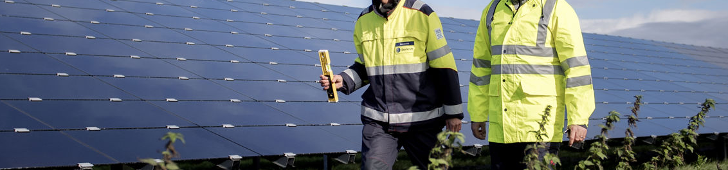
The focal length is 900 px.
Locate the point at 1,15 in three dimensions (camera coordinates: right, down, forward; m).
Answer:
(-3.77, -0.73, 9.56)

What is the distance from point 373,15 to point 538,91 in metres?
1.11

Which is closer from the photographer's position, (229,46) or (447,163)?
(447,163)

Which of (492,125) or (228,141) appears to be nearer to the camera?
(492,125)

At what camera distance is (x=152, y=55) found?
9.09 metres

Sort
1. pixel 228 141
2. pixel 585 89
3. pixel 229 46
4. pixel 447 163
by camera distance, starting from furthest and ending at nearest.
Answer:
1. pixel 229 46
2. pixel 228 141
3. pixel 585 89
4. pixel 447 163

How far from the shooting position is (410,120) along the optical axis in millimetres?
4933

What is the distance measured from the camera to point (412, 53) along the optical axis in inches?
195

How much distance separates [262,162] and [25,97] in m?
9.52

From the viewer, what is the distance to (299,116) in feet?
25.6

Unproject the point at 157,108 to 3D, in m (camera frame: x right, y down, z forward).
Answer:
(-1.61, 0.18, 7.11)

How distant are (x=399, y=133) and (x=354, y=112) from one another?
11.2ft

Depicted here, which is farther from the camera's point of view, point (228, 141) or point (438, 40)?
point (228, 141)

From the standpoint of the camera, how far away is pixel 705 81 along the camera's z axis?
658 inches

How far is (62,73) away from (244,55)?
2.60m

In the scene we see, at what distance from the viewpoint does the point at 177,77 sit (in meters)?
8.36

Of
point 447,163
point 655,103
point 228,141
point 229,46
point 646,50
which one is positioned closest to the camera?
point 447,163

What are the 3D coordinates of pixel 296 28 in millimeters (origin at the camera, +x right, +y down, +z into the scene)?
(-951, -808, 12759)

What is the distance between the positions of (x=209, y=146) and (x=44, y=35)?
11.9 feet

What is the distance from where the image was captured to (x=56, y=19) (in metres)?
9.93

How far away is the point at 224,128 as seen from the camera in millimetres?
6874

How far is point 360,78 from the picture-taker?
5.32 metres

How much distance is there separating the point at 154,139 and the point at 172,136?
3.86 metres
